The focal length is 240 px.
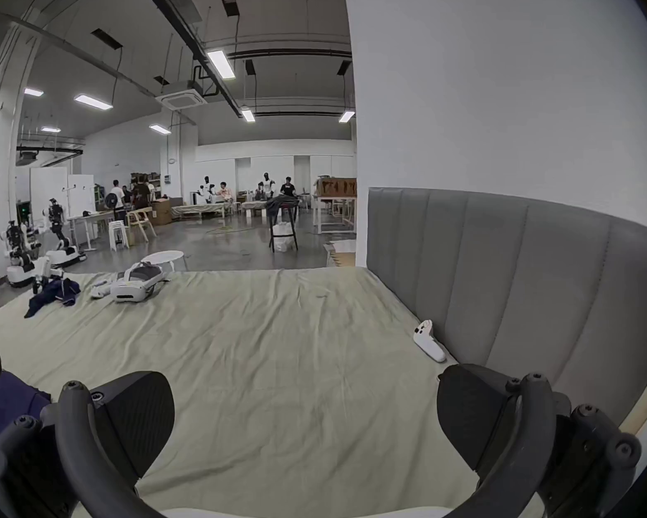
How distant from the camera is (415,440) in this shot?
29.5 cm

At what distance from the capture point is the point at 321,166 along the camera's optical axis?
689.0cm

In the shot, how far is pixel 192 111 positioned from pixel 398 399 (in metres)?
8.891

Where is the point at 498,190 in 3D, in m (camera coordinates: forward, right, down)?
(0.387, 0.362, -0.136)

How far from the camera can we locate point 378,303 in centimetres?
78.2

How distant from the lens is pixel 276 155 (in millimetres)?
6724

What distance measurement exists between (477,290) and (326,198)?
419.1 cm

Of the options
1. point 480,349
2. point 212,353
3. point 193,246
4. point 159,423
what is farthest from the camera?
point 193,246

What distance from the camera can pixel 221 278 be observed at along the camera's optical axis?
0.970 meters

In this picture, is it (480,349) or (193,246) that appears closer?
(480,349)

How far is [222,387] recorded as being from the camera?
40.2 centimetres

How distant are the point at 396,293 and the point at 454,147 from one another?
0.519 meters

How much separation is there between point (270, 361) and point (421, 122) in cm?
82.6

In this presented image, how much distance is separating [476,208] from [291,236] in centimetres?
292.5

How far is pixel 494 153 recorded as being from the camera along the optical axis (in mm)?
381

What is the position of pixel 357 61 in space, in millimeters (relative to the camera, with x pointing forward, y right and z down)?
(1167, 249, -1280)

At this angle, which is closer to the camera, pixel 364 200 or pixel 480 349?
pixel 480 349

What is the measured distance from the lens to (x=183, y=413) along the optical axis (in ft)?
1.043

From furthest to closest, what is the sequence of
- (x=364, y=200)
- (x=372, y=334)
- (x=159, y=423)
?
(x=364, y=200), (x=372, y=334), (x=159, y=423)

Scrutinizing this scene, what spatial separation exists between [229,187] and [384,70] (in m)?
6.757

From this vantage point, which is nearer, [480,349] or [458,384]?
[458,384]

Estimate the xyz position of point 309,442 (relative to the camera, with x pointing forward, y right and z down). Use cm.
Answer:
(30.4, -1.6, 29.5)

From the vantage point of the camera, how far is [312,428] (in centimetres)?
33.2
